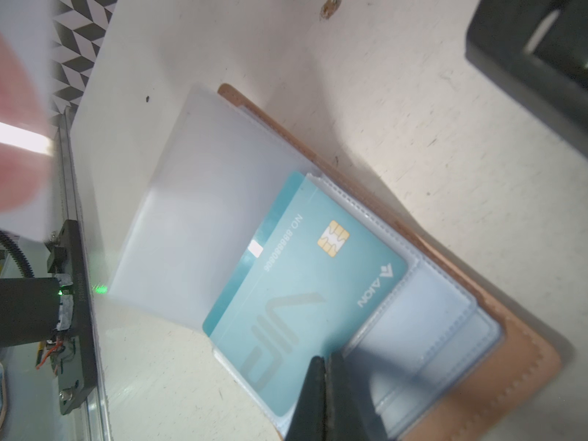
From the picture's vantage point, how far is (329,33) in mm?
123

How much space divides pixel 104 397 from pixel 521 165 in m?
0.32

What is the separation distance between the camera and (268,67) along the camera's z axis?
0.479ft

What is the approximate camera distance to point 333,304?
84 mm

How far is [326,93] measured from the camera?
0.390 feet

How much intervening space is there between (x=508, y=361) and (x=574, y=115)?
0.215 feet

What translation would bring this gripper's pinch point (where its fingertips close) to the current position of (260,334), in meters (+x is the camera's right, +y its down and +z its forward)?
(-0.018, -0.013, 0.000)

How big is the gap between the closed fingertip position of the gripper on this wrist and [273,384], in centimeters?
1.4

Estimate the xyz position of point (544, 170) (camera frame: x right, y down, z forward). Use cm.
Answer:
(7.4, -1.4, 6.9)

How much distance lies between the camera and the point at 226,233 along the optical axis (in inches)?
4.08

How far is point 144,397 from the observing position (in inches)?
7.10

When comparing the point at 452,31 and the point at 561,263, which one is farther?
the point at 452,31

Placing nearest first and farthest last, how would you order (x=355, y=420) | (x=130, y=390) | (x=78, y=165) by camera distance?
(x=355, y=420), (x=130, y=390), (x=78, y=165)

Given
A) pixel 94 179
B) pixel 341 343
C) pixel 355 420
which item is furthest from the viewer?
pixel 94 179

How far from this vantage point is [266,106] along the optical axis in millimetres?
142

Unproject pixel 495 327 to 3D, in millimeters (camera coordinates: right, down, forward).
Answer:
(59, 29, 68)

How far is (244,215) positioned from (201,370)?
0.10 meters

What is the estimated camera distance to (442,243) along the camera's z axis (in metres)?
0.08

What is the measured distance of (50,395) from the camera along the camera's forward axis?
294mm

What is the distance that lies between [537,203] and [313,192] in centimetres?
6.7

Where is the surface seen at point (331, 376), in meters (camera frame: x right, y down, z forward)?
(0.012, 0.047, 0.077)

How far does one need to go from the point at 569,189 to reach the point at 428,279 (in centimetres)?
4.4

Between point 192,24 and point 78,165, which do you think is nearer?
point 192,24

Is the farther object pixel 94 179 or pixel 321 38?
pixel 94 179

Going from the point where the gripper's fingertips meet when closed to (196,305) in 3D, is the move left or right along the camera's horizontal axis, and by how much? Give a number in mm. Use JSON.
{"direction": "left", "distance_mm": 49}

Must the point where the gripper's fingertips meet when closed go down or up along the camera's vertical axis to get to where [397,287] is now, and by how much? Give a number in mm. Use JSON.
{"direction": "up", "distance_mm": 34}
